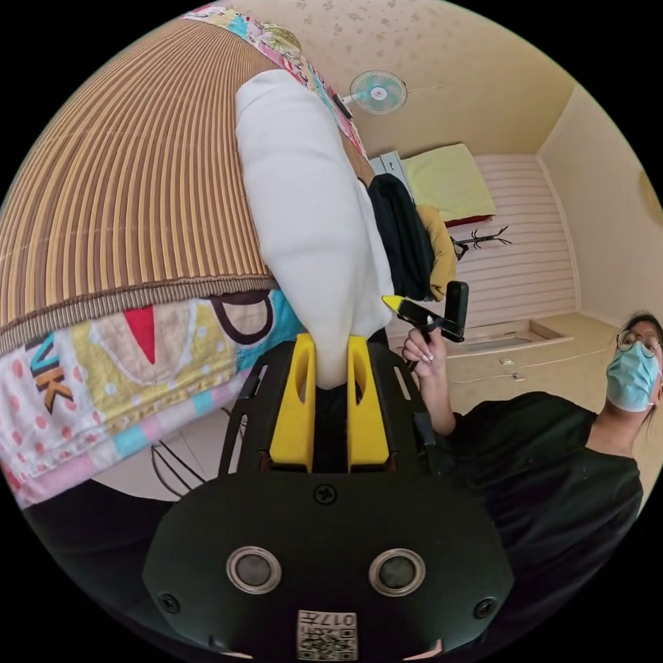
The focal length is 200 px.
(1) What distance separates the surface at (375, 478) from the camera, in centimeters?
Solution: about 4.8 centimeters
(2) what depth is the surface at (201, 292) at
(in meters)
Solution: about 0.158 meters
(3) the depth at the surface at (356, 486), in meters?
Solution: about 0.046 meters
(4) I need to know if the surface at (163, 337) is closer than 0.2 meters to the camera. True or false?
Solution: true
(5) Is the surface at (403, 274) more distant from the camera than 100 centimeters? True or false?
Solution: false
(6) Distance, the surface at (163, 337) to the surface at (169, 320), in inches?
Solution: about 0.6 inches
